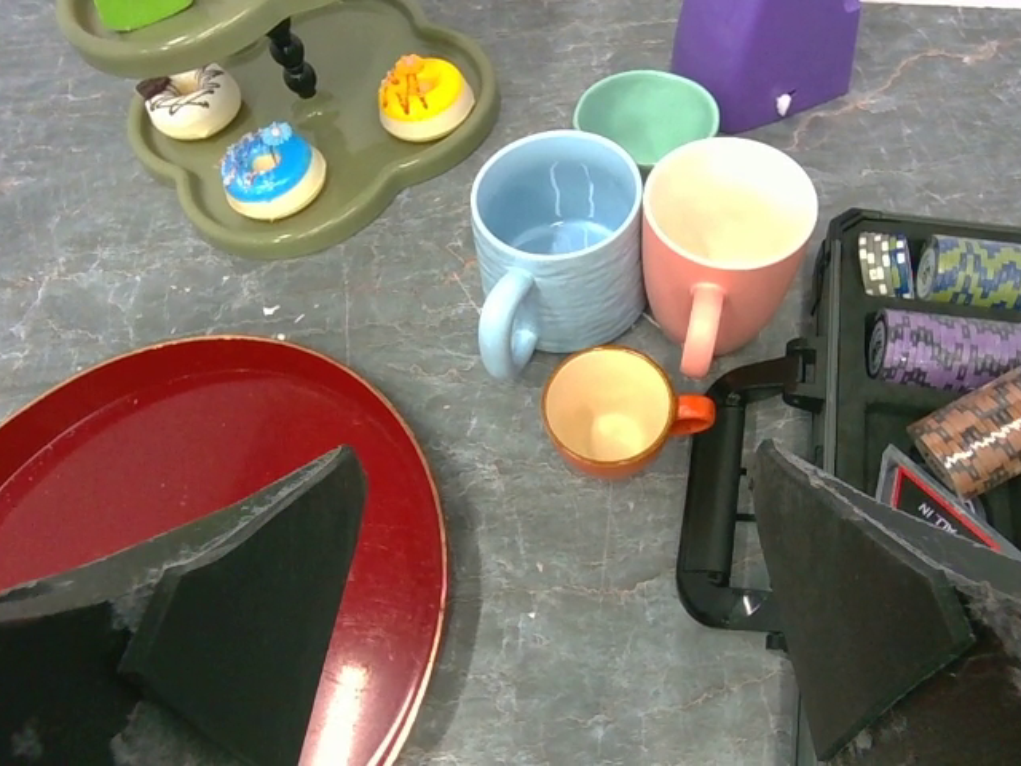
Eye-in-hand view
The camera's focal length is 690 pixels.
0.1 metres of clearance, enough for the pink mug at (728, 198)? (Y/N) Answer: Y
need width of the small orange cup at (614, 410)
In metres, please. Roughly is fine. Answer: 0.06 metres
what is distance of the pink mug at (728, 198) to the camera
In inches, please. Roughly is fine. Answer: 14 inches
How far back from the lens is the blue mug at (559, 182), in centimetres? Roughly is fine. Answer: 40 centimetres
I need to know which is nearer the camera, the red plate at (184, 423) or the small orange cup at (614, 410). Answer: the small orange cup
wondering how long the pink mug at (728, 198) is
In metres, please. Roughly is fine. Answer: 0.11 metres
